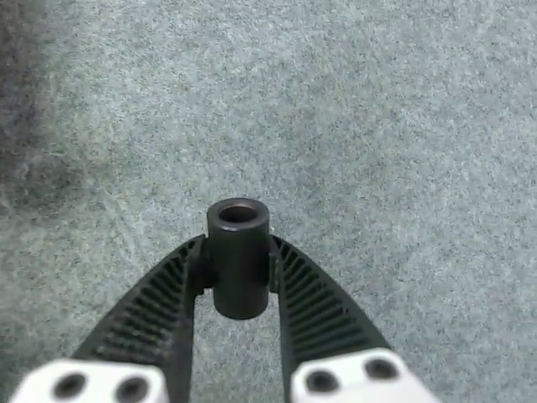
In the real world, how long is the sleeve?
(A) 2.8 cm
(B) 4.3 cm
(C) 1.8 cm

B

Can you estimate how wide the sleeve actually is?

2.0 cm

